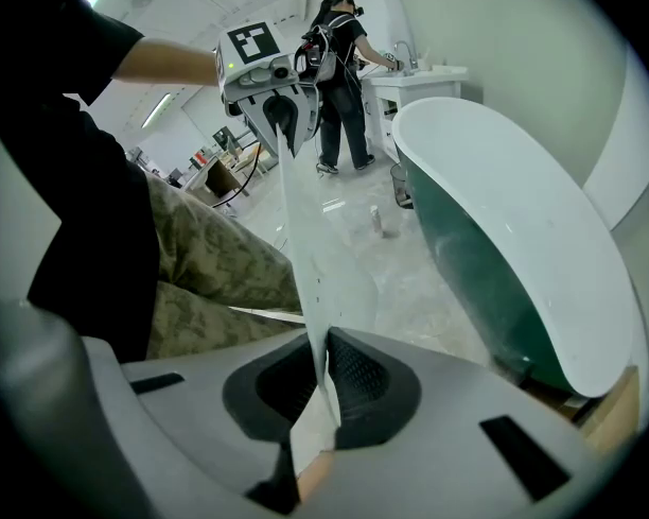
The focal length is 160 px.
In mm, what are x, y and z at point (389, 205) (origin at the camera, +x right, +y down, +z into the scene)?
(485, -398, 1099)

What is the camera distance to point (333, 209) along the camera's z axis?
1280 millimetres

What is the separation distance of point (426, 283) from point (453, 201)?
1.831 ft

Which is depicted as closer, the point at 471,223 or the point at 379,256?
the point at 471,223

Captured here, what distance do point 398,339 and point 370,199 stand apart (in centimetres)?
99.5

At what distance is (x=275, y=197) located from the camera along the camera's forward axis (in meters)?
1.697

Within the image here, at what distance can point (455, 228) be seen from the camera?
0.412 m

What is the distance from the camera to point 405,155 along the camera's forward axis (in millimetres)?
445

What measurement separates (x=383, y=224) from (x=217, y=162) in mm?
1980

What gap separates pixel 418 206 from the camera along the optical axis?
59.6 cm

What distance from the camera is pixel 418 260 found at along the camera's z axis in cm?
85.3

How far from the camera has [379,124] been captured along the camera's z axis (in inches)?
38.89

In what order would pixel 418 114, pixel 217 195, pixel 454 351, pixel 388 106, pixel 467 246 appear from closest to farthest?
pixel 467 246 < pixel 418 114 < pixel 454 351 < pixel 388 106 < pixel 217 195

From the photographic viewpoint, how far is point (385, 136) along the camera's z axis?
97.3cm

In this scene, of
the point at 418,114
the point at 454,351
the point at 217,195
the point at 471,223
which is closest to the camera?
the point at 471,223

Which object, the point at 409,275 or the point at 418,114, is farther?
the point at 409,275

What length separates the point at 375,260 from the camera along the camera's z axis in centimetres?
95.6

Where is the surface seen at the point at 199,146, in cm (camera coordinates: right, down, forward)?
(-333.2, -294.3, 303.4)

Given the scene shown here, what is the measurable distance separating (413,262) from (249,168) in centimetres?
244.8

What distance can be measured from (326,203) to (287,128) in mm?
1201

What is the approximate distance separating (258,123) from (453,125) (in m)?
0.916

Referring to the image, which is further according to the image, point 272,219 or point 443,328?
point 272,219

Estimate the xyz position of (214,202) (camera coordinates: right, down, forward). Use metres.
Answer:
(-1.347, -0.688, 1.665)
